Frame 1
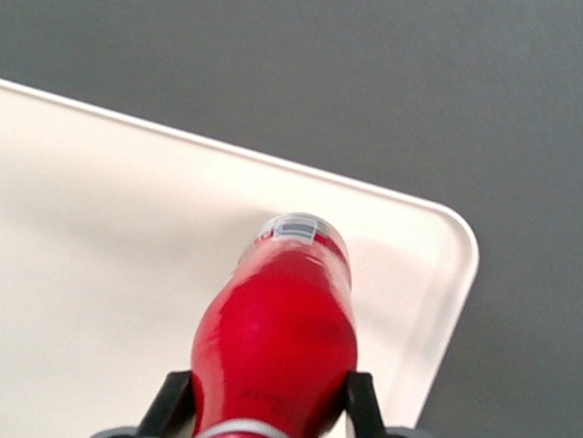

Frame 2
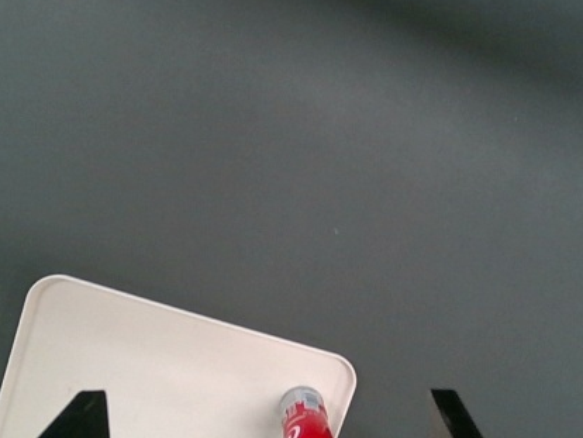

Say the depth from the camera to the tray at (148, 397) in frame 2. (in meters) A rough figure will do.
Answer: 0.62 m
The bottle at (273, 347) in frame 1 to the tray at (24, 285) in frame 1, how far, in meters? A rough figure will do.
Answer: 0.27 m
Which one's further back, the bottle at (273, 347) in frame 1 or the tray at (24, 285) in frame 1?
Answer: the tray
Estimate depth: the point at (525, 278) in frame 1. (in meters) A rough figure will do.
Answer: 0.34 m
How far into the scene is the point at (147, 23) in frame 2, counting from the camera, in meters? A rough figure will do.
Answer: 0.57 m
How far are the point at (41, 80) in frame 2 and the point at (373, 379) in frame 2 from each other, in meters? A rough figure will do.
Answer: 0.50 m
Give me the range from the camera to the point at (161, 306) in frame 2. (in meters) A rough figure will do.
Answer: 0.61 m
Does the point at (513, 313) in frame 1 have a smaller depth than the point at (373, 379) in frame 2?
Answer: yes
